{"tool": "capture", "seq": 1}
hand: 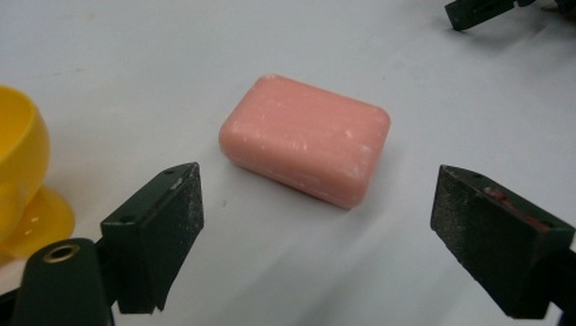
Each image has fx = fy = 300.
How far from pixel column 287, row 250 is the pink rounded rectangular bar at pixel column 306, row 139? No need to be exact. 5 centimetres
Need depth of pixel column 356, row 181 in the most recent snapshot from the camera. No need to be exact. 13 centimetres
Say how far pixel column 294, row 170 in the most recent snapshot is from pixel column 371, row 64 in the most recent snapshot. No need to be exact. 12 centimetres
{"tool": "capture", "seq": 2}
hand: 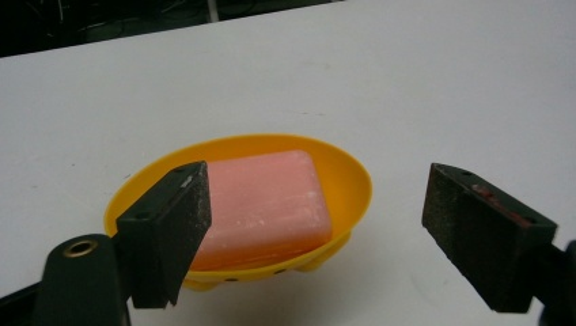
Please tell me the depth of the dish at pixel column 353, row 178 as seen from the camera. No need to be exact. 16 centimetres
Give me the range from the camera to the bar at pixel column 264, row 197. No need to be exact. 14 centimetres
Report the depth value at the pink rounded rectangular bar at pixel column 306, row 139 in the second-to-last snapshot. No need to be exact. 14 centimetres
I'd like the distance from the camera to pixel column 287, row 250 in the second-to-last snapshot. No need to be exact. 14 centimetres
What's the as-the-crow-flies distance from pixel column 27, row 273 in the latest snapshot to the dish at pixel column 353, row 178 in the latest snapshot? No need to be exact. 20 centimetres
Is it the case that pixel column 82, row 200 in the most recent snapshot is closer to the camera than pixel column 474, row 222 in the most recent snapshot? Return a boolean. false
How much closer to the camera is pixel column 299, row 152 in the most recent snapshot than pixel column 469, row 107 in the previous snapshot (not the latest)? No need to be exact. 3 centimetres
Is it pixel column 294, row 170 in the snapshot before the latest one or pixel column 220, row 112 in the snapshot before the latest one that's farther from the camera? pixel column 220, row 112 in the snapshot before the latest one
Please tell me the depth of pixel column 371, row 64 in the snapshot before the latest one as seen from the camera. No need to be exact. 21 centimetres
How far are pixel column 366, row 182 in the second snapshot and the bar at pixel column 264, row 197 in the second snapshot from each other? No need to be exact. 5 centimetres
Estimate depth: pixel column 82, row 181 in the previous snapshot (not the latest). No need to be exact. 16 centimetres
